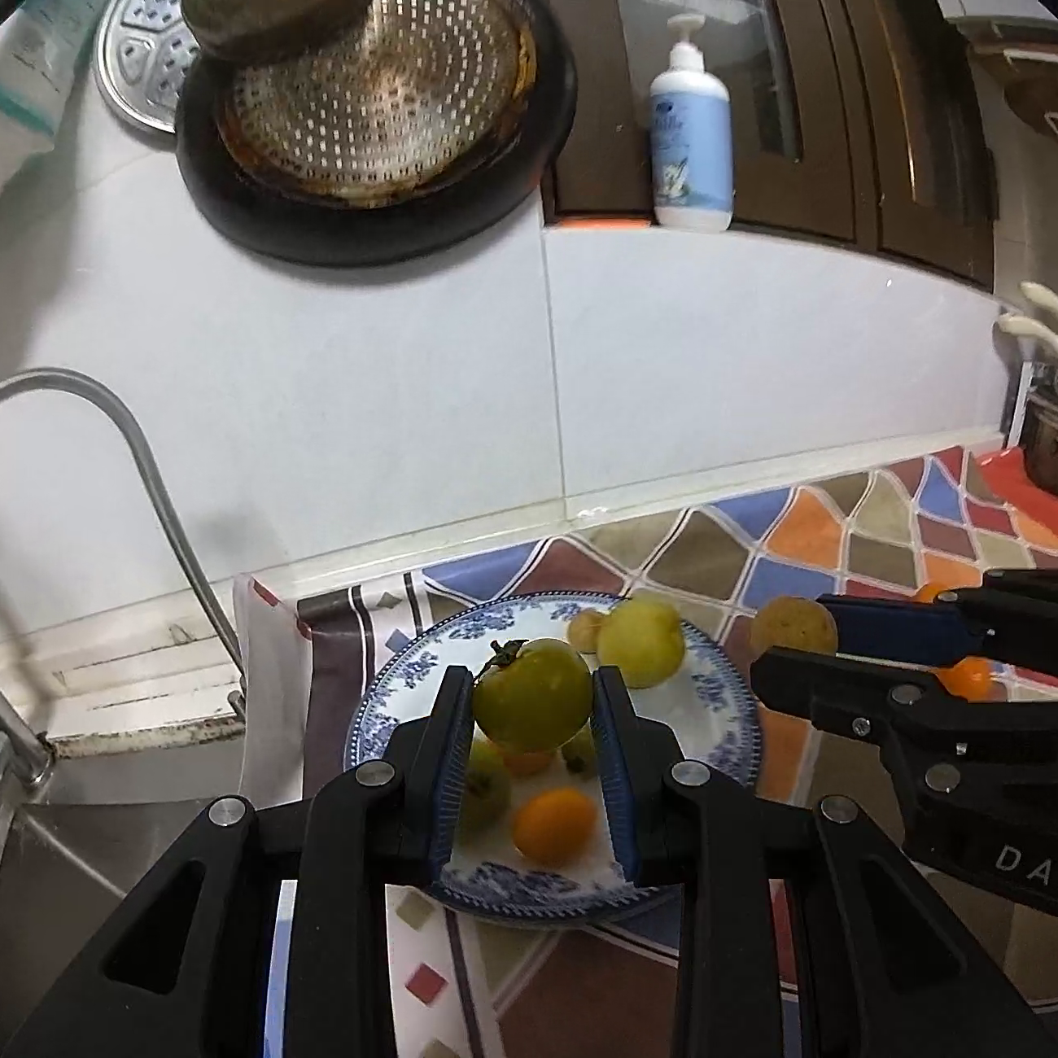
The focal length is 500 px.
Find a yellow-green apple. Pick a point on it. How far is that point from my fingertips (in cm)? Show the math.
Where the fingertips would meet: at (530, 683), depth ~ 13.1 cm
Yellow-green apple: at (638, 642), depth ~ 25.8 cm
Forward = object depth - fingertip depth = 25.8 - 13.1 = 12.7 cm
Right of the fingertips ~ 5.7 cm
Down from the fingertips ~ 1.3 cm
Distance = sqrt(forward**2 + right**2 + down**2) = sqrt(12.7**2 + 5.7**2 + 1.3**2) = 14.0 cm
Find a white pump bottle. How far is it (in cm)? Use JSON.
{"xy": [691, 137], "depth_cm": 24.6}
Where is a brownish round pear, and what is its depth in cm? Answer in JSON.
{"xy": [790, 624], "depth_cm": 12.3}
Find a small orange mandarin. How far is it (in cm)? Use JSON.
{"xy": [554, 825], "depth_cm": 18.6}
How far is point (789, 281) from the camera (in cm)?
31.2
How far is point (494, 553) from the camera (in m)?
0.338
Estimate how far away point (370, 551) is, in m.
0.335
